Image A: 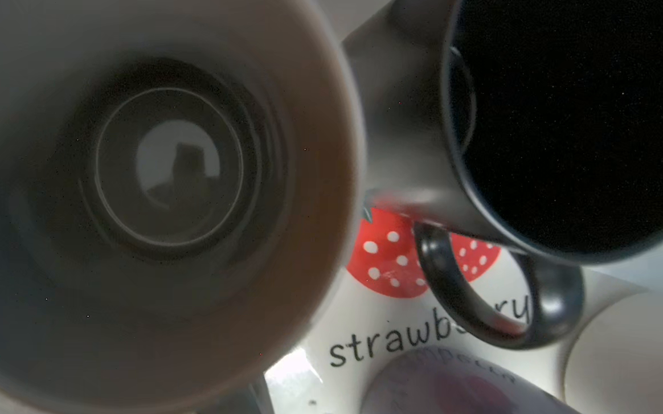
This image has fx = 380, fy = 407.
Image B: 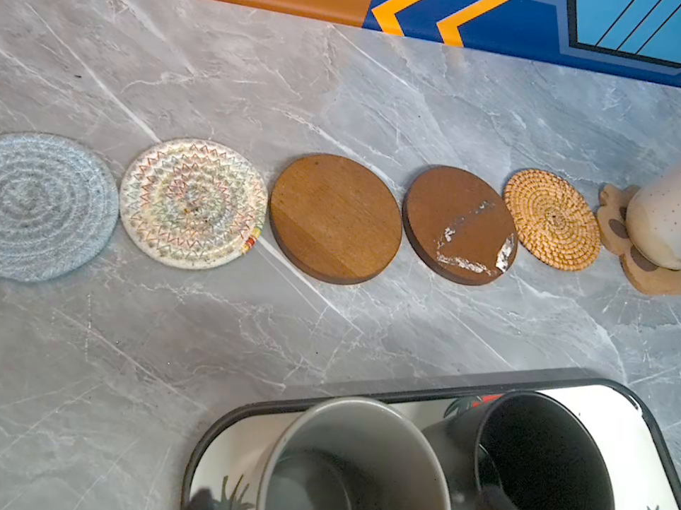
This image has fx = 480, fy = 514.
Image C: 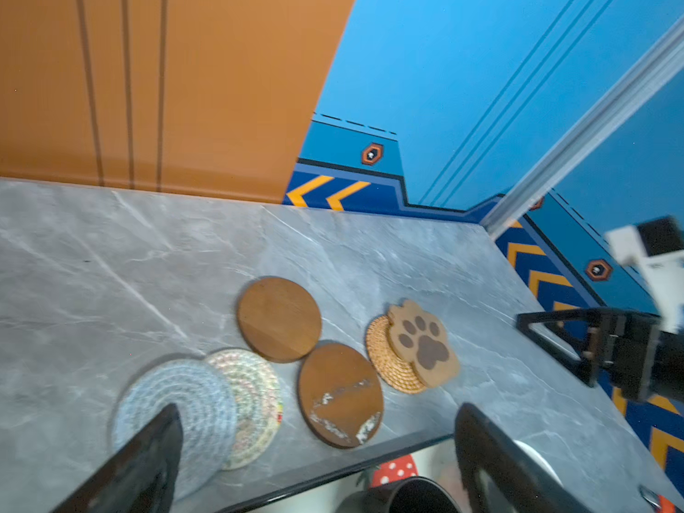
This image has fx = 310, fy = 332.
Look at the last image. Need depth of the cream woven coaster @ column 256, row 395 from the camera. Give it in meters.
Estimated at 0.329 m.

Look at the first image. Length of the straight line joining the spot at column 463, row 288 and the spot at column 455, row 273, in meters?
Just about 0.007 m.

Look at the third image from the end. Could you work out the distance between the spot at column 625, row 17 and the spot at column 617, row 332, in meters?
About 0.155 m, straight-line.

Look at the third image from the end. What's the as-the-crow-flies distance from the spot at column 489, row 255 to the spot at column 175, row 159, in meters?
0.164 m or so.

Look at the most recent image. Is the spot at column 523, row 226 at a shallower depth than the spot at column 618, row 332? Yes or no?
no

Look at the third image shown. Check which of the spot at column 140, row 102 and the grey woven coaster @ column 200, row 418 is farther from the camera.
Looks like the spot at column 140, row 102.

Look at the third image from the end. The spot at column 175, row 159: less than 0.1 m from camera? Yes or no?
no

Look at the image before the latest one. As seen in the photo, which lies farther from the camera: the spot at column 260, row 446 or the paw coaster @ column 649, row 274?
That would be the paw coaster @ column 649, row 274.

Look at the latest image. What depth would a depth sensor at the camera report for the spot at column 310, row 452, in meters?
0.327 m.

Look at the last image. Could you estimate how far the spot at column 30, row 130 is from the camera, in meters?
I'd say 0.339 m.

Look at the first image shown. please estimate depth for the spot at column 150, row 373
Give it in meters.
0.069 m from the camera.

